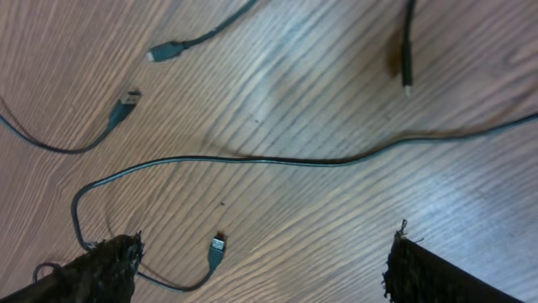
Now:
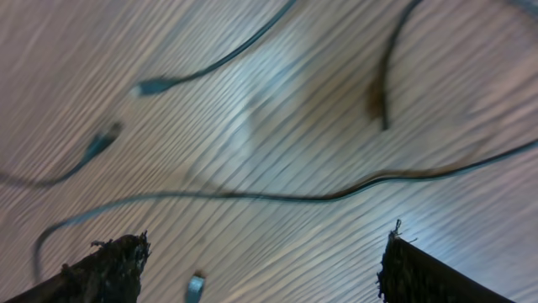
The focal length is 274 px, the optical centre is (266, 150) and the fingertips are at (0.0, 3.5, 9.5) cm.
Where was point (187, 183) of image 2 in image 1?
[205, 147]
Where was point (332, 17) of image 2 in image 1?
out of view
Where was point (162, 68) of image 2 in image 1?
[174, 31]
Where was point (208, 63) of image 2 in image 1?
[218, 22]
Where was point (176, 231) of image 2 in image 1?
[198, 193]
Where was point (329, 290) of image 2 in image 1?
[348, 253]
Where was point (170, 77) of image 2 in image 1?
[182, 40]
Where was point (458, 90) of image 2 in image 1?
[497, 36]
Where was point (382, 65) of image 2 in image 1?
[407, 12]
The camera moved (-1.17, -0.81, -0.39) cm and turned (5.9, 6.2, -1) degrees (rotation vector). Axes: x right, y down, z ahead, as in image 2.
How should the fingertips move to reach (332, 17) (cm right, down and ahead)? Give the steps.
Match in image 1: out of view, so can't triangulate
Depth ≈ 20.2 cm
Right of the camera = (x - centre x) × depth / focal length = (332 - 266) × 20.2 / 274 = 4.9 cm
Down from the camera = (y - centre y) × depth / focal length = (17 - 150) × 20.2 / 274 = -9.8 cm
From the fingertips = (right, down, depth) - fingertips = (4.9, -9.8, 20.2) - (0.0, 3.5, 9.5) = (4.9, -13.3, 10.7) cm
Would the fingertips close on that exact spot? no
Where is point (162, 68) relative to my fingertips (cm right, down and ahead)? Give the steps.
Match in image 1: (174, 31)
Lens distortion: small
With the camera's turn undone = (174, 31) rotated by (-5.9, -6.2, 1) degrees = (146, 57)
Parallax in x = 146 - 162 = -16 px
Pixels from centre = 146 - 266 = -120 px
Depth = (focal length × move right - pixels from centre × move ahead) / parallax = (274 × (-1.17) - (-120) × (-0.39)) / (-16) = (-320.58 - 46.8) / (-16) = -367.38 / (-16) = 23.0 cm
Right of the camera = (x - centre x) × depth / focal length = (162 - 266) × 23.0 / 274 = -8.7 cm
Down from the camera = (y - centre y) × depth / focal length = (68 - 150) × 23.0 / 274 = -6.9 cm
From the fingertips = (right, down, depth) - fingertips = (-8.7, -6.9, 23.0) - (0.0, 3.5, 9.5) = (-8.7, -10.4, 13.5) cm
Would the fingertips close on that exact spot? no
